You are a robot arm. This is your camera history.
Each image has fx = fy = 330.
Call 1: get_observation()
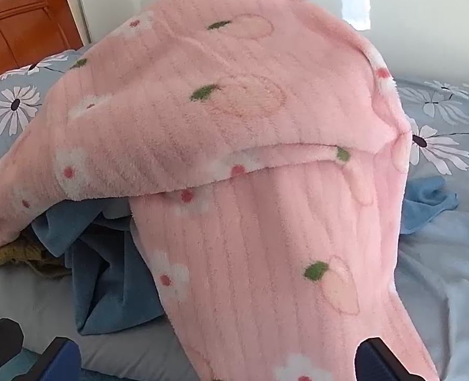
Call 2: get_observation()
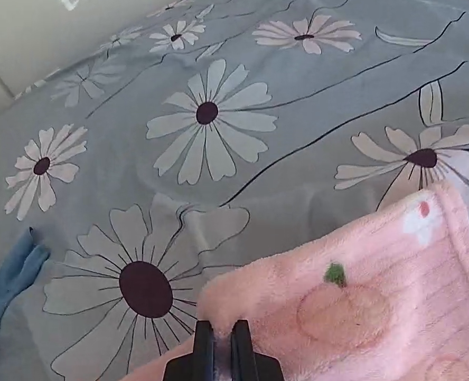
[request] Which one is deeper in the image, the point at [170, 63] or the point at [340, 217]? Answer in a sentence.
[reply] The point at [170, 63] is the more distant one.
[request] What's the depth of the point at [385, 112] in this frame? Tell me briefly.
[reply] Around 0.304 meters.
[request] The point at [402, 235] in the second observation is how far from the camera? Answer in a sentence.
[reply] That's 0.156 meters.
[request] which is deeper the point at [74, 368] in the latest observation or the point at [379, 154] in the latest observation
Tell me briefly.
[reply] The point at [379, 154] in the latest observation, by depth.
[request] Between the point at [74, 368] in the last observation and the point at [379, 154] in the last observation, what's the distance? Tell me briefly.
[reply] Close to 0.300 meters.
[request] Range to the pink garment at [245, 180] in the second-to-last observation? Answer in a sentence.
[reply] It's about 0.210 meters away.
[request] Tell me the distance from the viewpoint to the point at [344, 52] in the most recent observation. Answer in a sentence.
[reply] It's about 0.397 meters away.
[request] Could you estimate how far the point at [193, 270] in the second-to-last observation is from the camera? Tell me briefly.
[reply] Depth: 0.197 meters.
